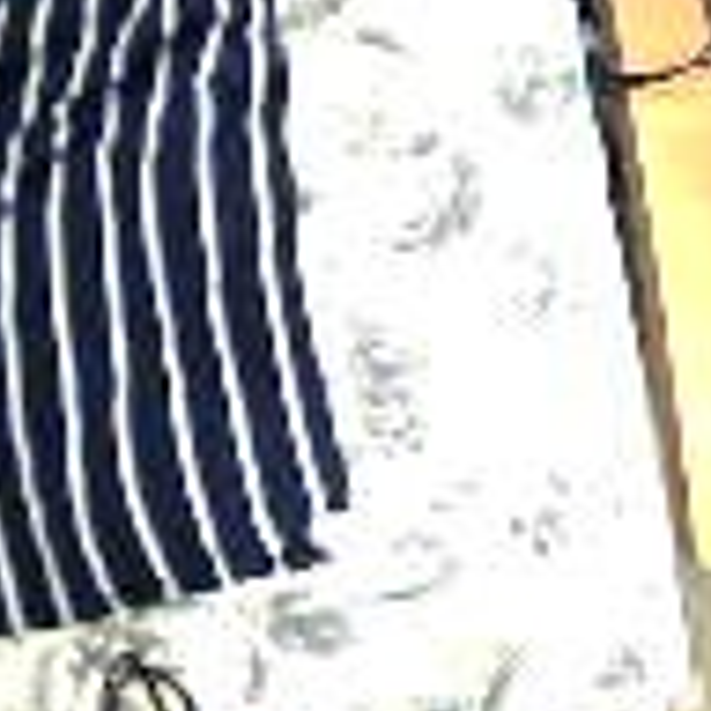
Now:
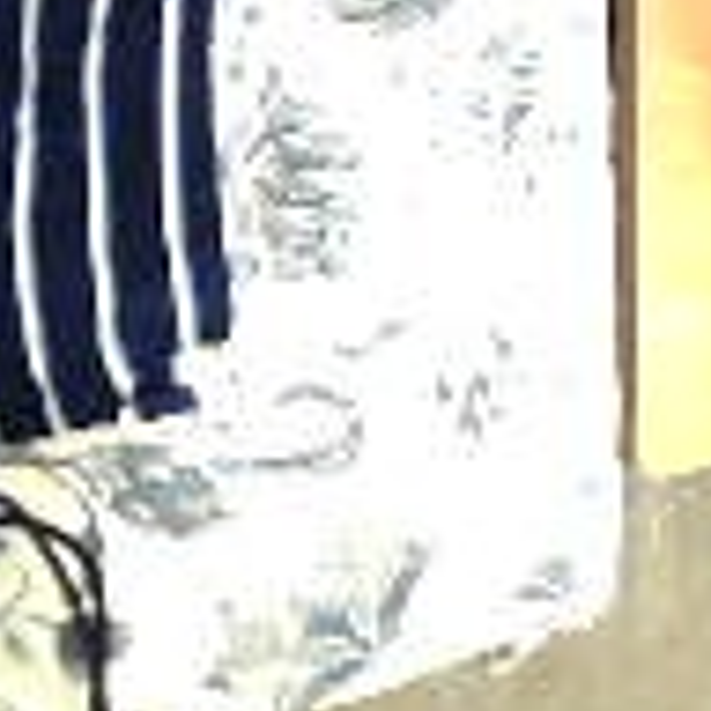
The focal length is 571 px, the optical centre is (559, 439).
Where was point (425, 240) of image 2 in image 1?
[488, 412]
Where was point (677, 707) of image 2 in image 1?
out of view
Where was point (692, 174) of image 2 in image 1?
out of view
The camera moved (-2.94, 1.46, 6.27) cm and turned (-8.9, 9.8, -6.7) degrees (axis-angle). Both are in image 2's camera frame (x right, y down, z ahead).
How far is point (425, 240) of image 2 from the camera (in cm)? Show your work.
In image 1: (488, 412)
Lens distortion: too large to triangulate
Depth by eye ≈ 22.9 cm
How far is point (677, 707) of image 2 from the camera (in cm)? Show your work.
In image 1: out of view, so can't triangulate
Depth by eye ≈ 160.7 cm
